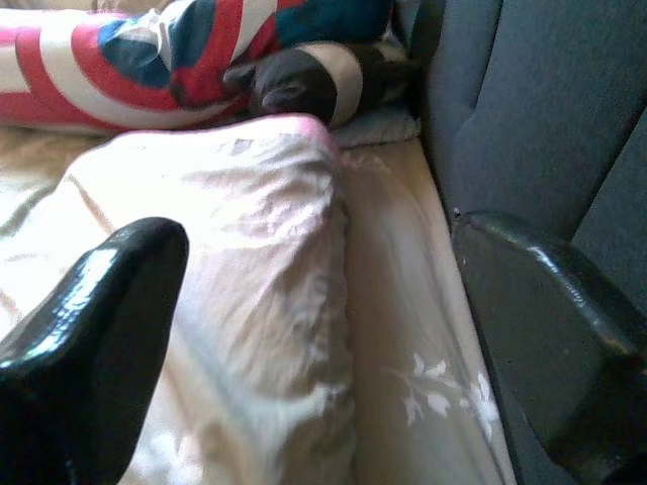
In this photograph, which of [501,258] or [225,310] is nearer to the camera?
[501,258]

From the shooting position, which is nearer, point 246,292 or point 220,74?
point 246,292

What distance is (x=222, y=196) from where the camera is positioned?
17.75 inches

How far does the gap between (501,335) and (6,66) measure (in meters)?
0.921

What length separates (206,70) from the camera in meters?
0.696

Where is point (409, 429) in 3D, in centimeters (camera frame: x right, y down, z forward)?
(7.7, 17.6, 37.9)

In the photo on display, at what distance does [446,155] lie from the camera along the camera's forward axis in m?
0.582

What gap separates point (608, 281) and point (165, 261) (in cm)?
8.2

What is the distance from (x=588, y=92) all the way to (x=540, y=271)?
0.239m

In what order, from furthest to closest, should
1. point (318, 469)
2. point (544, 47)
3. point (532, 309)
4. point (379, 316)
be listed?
1. point (379, 316)
2. point (544, 47)
3. point (318, 469)
4. point (532, 309)

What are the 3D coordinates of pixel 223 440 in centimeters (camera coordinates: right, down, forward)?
(-5.7, 11.2, 22.9)

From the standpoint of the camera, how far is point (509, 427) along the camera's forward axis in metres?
0.364

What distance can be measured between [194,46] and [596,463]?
2.502 ft

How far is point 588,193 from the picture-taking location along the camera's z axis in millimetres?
250

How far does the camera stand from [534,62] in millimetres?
323

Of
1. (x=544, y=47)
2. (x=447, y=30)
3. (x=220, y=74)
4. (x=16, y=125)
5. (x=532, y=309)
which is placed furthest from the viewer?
(x=16, y=125)

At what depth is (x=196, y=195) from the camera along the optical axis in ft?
1.513

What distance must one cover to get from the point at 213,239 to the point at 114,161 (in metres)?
0.259

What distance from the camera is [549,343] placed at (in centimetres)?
6.9

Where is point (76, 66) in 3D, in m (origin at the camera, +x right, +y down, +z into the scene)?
(-0.422, -0.292, 0.688)

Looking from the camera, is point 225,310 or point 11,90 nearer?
point 225,310

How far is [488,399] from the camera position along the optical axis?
1.318 ft

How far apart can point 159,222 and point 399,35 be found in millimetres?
888
